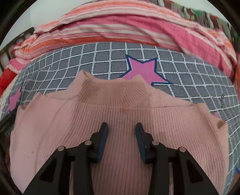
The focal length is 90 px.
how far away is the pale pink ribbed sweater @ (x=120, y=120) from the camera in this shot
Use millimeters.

About 123 millimeters

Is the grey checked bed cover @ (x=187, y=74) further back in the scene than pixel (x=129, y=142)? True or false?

True

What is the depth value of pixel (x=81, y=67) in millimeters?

About 213 millimeters

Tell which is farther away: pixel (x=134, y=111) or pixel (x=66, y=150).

Pixel (x=134, y=111)

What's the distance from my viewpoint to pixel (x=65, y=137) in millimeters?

About 101 millimeters

